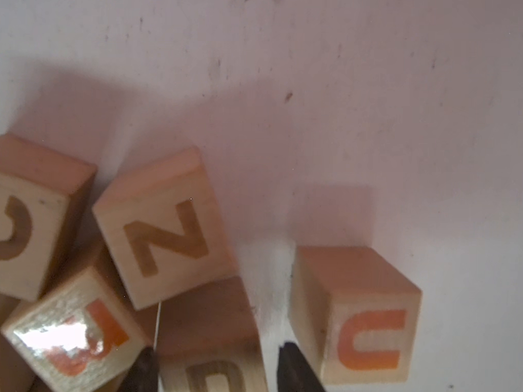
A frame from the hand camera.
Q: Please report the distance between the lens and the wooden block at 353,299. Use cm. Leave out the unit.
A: 9.9
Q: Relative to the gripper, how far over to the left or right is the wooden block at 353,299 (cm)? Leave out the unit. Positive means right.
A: +3.6
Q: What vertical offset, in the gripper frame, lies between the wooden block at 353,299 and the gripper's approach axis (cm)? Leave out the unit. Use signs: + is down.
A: -1.2
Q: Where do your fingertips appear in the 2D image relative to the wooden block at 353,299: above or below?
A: below
